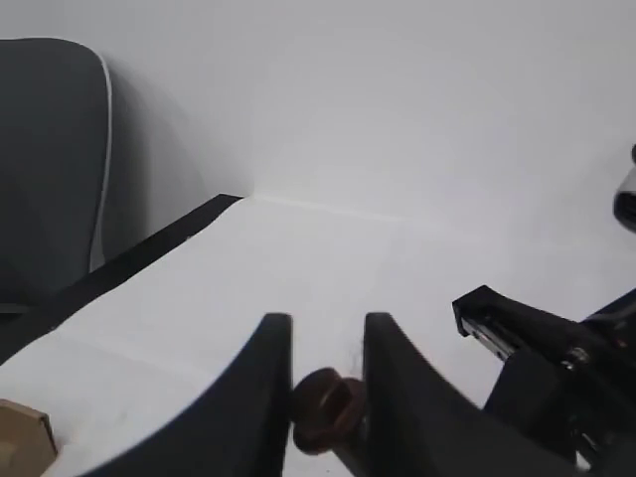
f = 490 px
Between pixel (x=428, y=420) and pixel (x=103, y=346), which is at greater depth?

pixel (x=103, y=346)

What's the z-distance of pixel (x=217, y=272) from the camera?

61.1 cm

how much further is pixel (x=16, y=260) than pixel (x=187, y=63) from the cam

16.7 cm

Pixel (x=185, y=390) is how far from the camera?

44.0 cm

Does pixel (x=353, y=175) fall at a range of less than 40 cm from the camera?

no

